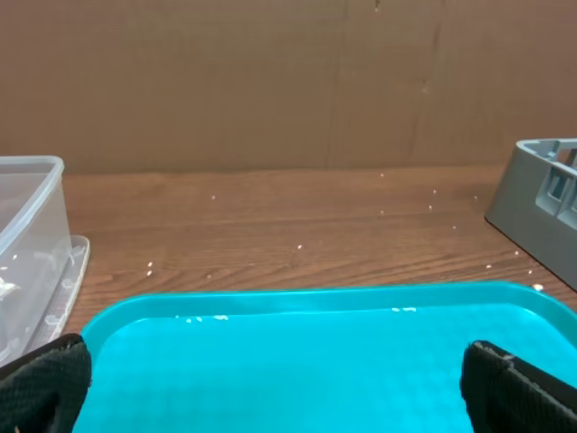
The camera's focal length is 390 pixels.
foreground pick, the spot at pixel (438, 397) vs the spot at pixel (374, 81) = The spot at pixel (438, 397).
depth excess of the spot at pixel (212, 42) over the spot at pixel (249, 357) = 21.9 centimetres.
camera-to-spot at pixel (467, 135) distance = 65.9 centimetres.
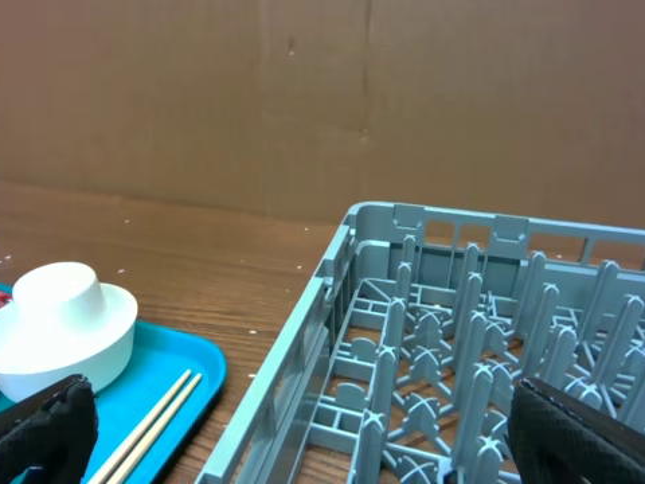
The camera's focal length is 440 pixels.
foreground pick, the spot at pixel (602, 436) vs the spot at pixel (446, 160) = The spot at pixel (602, 436).
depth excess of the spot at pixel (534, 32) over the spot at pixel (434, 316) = 10.2 centimetres.
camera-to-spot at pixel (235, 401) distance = 33.6 centimetres.
